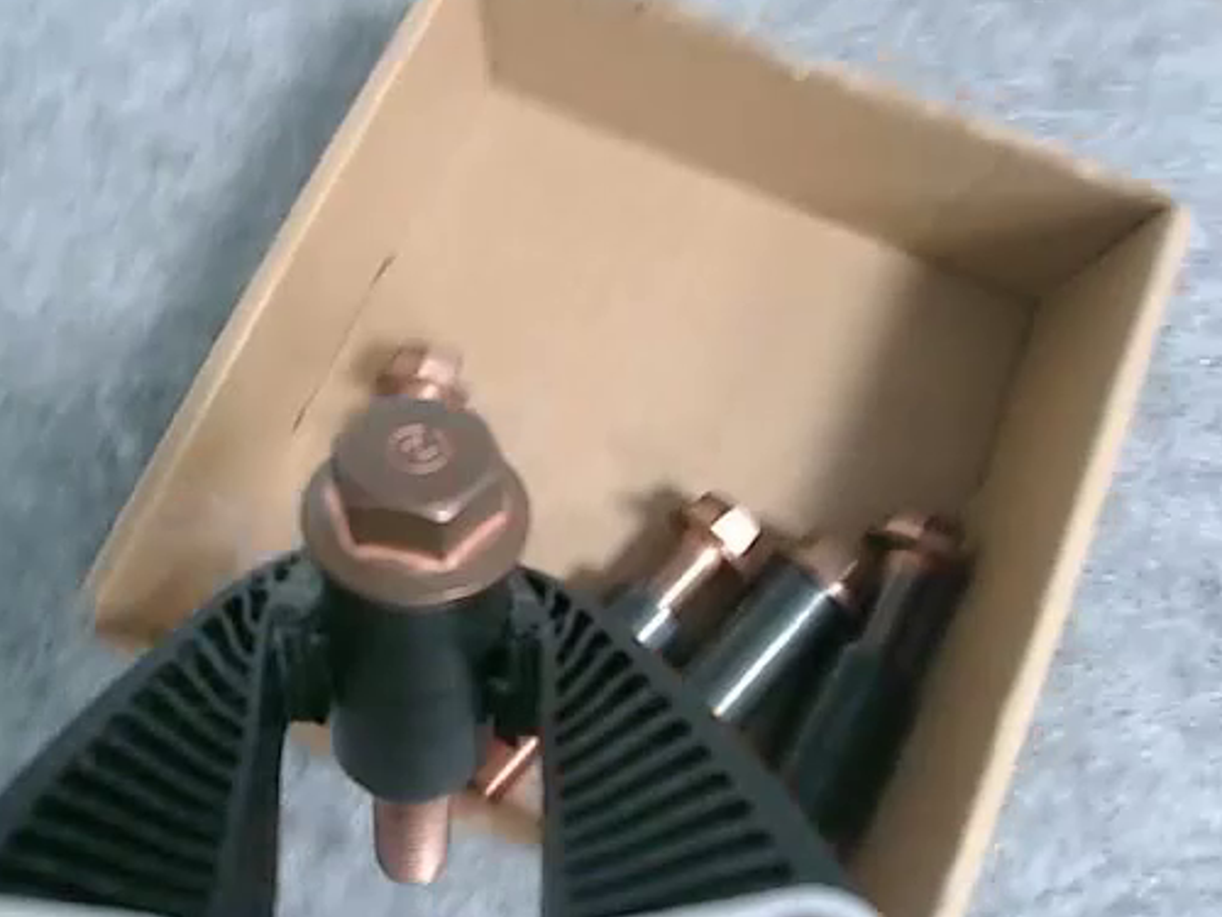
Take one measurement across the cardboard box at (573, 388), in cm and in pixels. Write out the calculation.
Physical span ≈ 15.4 cm
Edge pixels: (262, 266), (1071, 585)
Apparent span = sqrt((1071 - 262)^2 + (585 - 266)^2) = 870 px
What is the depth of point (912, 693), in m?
0.217
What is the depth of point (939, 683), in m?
0.212
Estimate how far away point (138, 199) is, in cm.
27.9
